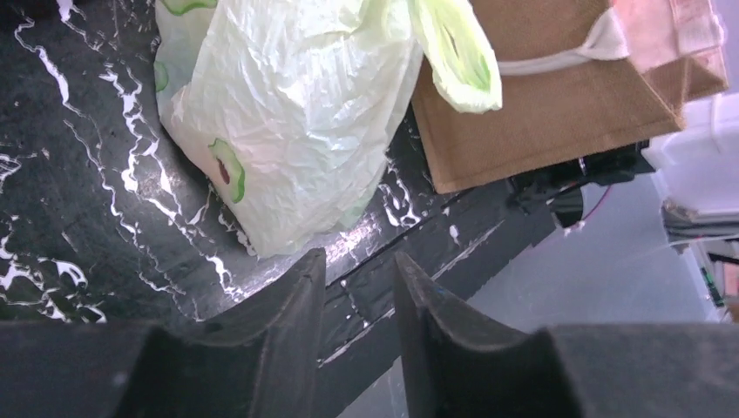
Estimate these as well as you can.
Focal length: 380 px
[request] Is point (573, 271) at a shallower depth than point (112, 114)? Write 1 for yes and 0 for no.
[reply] 0
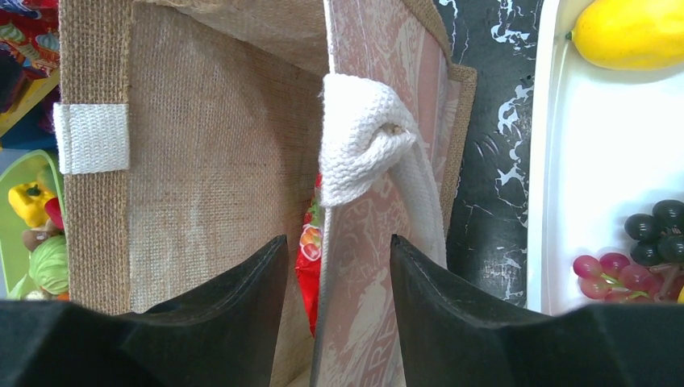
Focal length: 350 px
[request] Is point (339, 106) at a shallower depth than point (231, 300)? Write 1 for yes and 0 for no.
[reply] 0
